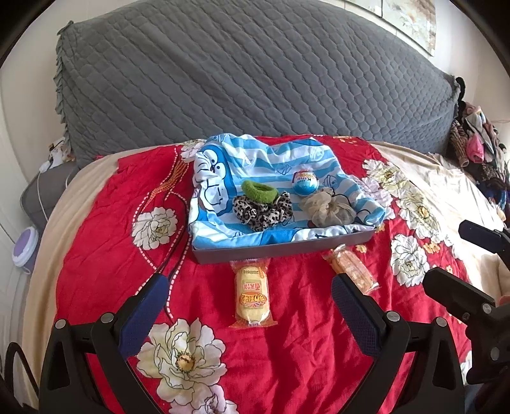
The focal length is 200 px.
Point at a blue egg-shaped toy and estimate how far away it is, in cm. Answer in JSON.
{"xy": [304, 182], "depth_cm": 34.9}
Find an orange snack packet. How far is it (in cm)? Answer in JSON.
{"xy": [350, 267], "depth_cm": 25.1}
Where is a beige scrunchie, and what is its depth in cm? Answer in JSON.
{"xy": [328, 210], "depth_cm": 30.3}
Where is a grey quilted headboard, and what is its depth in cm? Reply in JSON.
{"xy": [255, 72], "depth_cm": 48.7}
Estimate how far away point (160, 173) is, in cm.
41.2
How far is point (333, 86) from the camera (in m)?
0.543
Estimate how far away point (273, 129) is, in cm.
61.5
